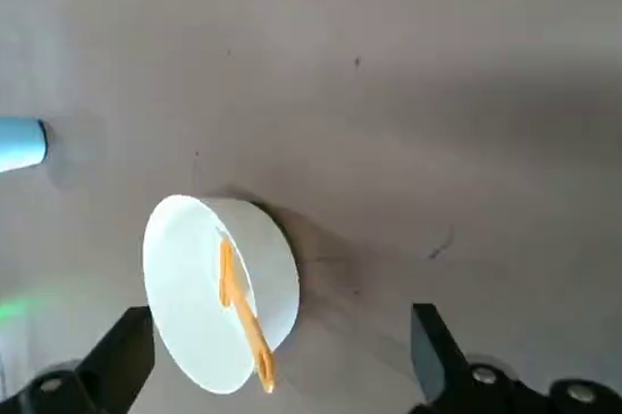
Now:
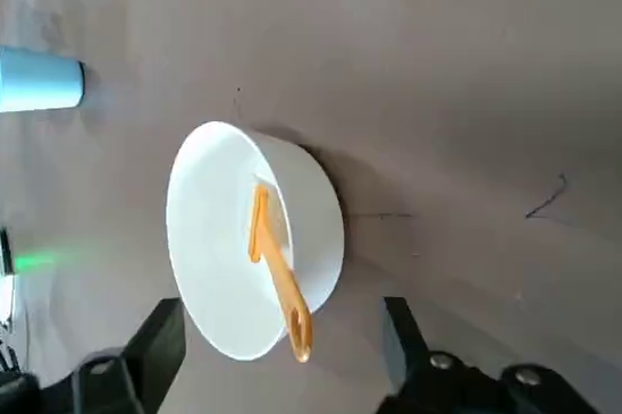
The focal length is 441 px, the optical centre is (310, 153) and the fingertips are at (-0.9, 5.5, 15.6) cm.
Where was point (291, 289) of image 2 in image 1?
[256, 333]
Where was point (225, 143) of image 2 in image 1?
[188, 212]
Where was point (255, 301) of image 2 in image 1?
[229, 342]
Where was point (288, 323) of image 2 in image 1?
[257, 362]
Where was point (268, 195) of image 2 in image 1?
[231, 251]
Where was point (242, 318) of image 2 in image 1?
[218, 357]
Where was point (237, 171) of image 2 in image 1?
[202, 233]
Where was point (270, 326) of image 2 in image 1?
[242, 364]
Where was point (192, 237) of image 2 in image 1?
[168, 289]
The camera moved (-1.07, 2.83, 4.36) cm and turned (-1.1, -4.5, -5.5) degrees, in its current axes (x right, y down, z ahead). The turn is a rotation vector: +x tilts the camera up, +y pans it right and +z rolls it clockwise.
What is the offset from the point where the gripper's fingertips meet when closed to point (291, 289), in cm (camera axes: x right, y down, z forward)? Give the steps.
Match in image 1: (256, 333)
Lens distortion: small
Corrected for the turn = (256, 333) rotated by (1.1, 4.5, 5.5) degrees = (275, 318)
Shift in y = 318 - 289 = 29 px
Pixels from centre = 318 - 153 = 165 px
Depth = (focal length × move down - pixels from centre × move ahead) / shift = (441 × 2.83 - 165 × 4.36) / 29 = (1248.03 - 719.4) / 29 = 528.63 / 29 = 18.2 cm
Right of the camera = (x - centre x) × depth / focal length = (291 - 310) × 18.2 / 441 = -0.8 cm
Down from the camera = (y - centre y) × depth / focal length = (289 - 153) × 18.2 / 441 = 5.6 cm
From the fingertips = (right, down, depth) - fingertips = (-0.8, 5.6, 18.2) - (-0.9, 5.5, 15.6) = (0.1, 0.1, 2.6) cm
Between the fingers? no
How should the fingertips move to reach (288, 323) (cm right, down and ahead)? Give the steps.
Match in image 1: (257, 362)
Lens distortion: small
Corrected for the turn = (257, 362) rotated by (1.1, 4.5, 5.5) degrees = (273, 346)
Shift in y = 346 - 323 = 23 px
Pixels from centre = 346 - 153 = 193 px
Depth = (focal length × move down - pixels from centre × move ahead) / shift = (441 × 2.83 - 193 × 4.36) / 23 = (1248.03 - 841.48) / 23 = 406.55 / 23 = 17.7 cm
Right of the camera = (x - centre x) × depth / focal length = (288 - 310) × 17.7 / 441 = -0.9 cm
Down from the camera = (y - centre y) × depth / focal length = (323 - 153) × 17.7 / 441 = 6.8 cm
From the fingertips = (right, down, depth) - fingertips = (-0.9, 6.8, 17.7) - (-0.9, 5.5, 15.6) = (0.0, 1.3, 2.1) cm
Between the fingers? no
